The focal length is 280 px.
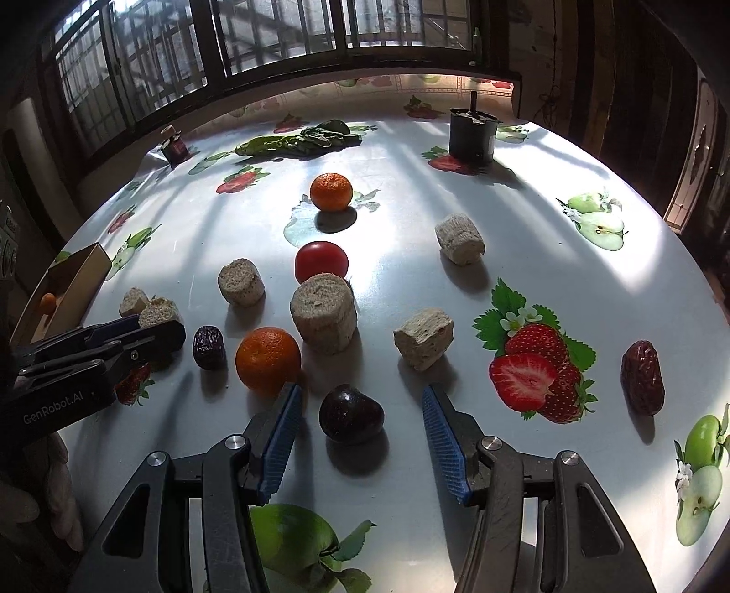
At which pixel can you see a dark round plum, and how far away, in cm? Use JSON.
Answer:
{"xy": [351, 413], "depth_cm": 10.5}

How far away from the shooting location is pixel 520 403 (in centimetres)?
11.4

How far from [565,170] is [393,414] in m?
0.346

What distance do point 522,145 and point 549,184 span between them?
0.127 metres

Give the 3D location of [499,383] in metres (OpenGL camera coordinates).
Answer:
(0.068, -0.034, -0.122)

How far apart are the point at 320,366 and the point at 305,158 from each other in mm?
292

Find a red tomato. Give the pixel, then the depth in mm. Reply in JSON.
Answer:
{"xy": [321, 261], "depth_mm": 154}

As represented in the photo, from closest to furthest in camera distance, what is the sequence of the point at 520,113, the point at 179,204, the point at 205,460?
the point at 205,460 → the point at 179,204 → the point at 520,113

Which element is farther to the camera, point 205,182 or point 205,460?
point 205,182

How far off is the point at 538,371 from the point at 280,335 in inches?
5.13

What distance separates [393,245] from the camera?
7.50 inches

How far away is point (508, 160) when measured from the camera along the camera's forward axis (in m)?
0.282

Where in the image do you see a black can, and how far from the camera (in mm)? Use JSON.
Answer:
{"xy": [472, 136], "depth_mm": 251}

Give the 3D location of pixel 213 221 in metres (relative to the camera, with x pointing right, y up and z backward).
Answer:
(-0.151, 0.096, -0.247)

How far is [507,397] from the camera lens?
0.117m

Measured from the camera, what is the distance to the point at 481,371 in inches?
5.03

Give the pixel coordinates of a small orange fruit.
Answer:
(47, 302)

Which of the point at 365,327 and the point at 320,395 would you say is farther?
the point at 365,327

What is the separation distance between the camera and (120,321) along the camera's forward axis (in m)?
0.138

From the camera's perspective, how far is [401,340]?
127mm

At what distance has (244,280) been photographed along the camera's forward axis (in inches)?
6.24
